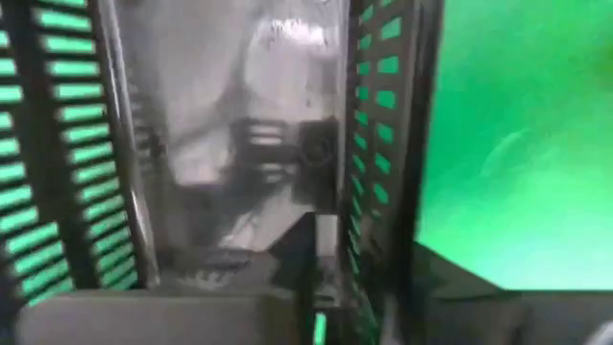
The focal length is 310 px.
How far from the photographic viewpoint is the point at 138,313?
35 millimetres

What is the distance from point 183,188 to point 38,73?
2.51 inches

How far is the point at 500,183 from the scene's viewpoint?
0.369ft

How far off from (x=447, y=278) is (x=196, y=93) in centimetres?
11.0

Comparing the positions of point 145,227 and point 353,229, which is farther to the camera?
point 145,227

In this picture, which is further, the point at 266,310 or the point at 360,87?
the point at 360,87

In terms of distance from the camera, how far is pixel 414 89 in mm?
64

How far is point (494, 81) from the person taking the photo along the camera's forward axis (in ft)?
0.34

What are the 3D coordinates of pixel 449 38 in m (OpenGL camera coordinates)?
(0.046, 0.043, -0.100)

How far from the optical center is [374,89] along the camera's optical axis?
90 mm

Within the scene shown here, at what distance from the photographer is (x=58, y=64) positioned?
10.8 cm

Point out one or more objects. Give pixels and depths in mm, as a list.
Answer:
- black basket [94,143]: 124 mm

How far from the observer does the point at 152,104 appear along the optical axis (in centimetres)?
12.9

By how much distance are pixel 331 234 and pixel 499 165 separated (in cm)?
7.1

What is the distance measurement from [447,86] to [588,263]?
0.09m

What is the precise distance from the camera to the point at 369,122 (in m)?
0.09

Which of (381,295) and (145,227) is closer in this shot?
(381,295)

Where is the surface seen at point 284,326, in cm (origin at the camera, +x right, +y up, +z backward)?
(-0.3, -2.4, -4.7)
